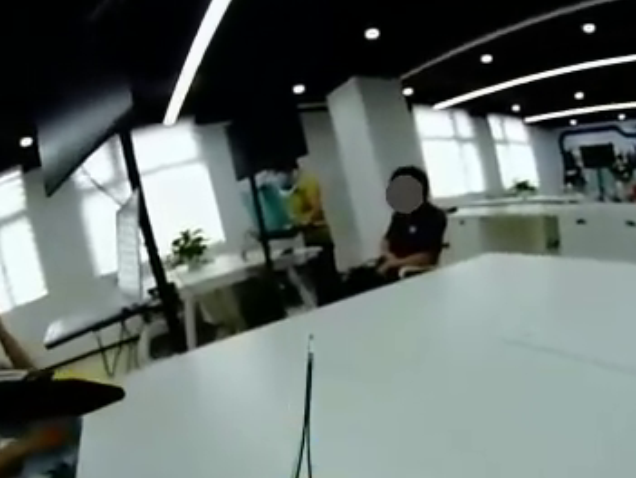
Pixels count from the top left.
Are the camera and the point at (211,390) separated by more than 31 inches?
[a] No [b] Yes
a
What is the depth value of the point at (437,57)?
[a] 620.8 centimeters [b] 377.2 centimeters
b
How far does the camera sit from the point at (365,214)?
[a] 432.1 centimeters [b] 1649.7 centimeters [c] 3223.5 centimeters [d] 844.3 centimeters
a
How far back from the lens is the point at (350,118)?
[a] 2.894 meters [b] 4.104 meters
b
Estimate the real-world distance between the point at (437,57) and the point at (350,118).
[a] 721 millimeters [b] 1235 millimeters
b
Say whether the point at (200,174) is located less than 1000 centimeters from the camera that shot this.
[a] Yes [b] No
a
